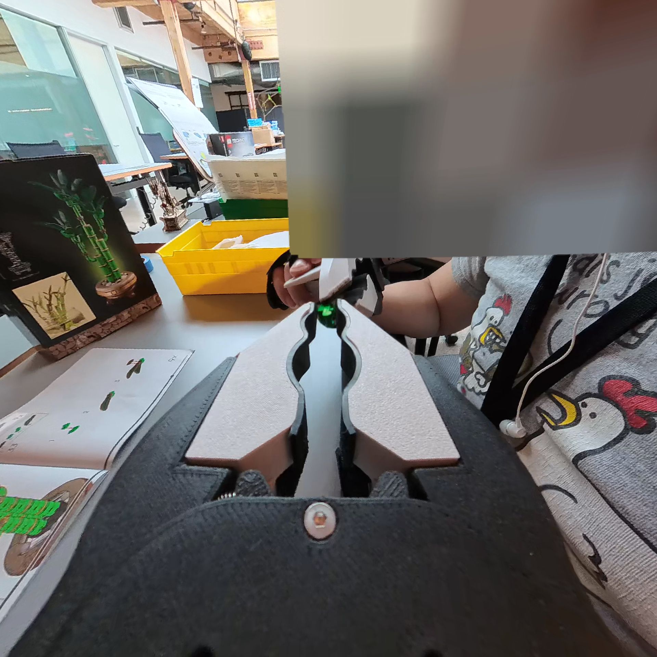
Checking: how far is the spot at 31,126 from my camera right now?
(A) 3826 mm (B) 2522 mm
A
Tell me the distance from the camera to the spot at 150,444.
(A) 100 mm (B) 46 mm (C) 68 mm
C
Looking at this photo, what's the depth of the spot at 24,562?
(A) 117 mm (B) 224 mm
B
Looking at this photo, what's the depth of the spot at 559,656?
(A) 23 mm (B) 57 mm (C) 37 mm
C
